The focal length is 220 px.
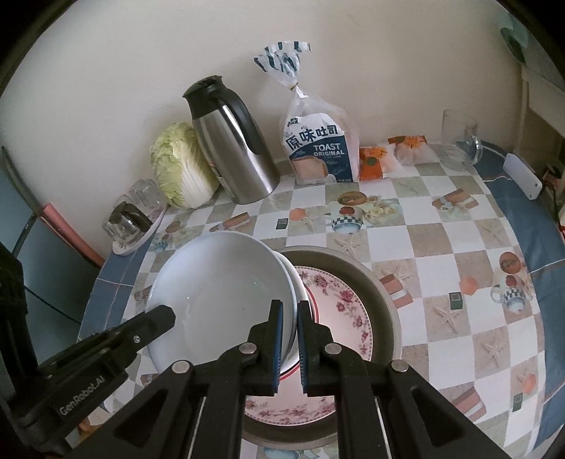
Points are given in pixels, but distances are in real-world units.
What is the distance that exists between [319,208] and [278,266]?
0.267m

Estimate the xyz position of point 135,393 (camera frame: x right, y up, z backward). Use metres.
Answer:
(-0.280, -0.270, -0.262)

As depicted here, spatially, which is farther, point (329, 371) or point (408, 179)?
point (408, 179)

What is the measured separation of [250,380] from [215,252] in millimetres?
112

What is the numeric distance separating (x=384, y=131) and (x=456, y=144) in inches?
7.06

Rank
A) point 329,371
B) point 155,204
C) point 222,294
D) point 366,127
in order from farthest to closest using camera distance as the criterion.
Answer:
1. point 155,204
2. point 366,127
3. point 222,294
4. point 329,371

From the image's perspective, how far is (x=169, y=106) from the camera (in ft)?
1.358

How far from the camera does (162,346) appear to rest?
130mm

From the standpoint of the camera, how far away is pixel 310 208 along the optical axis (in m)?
0.386

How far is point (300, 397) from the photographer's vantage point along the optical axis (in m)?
0.187

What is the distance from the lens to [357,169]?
1.230 ft

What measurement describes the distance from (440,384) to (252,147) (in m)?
0.433

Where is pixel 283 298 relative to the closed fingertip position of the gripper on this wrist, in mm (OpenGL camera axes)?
(-3, 6, -5)

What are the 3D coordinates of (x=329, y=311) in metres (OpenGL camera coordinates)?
(0.049, -0.072, -0.236)

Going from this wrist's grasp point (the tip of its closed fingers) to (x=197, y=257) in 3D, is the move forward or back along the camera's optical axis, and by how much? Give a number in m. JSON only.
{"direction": "forward", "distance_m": 0.032}

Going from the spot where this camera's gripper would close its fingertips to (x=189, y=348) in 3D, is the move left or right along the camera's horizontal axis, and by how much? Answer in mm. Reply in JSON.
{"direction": "left", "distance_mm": 76}

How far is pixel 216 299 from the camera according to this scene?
16.0 centimetres

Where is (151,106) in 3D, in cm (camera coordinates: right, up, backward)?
(-36.7, 38.7, -40.9)

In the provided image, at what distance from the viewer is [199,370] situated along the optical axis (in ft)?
0.226

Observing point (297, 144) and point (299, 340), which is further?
point (297, 144)

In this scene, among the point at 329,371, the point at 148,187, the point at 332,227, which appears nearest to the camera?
the point at 329,371

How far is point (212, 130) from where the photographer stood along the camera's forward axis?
338 millimetres

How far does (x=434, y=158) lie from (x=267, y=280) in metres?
0.434

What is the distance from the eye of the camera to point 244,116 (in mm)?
286

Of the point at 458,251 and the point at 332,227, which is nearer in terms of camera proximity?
the point at 458,251

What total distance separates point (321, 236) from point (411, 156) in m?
0.261

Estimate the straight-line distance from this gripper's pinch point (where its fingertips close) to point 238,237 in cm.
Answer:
6.0
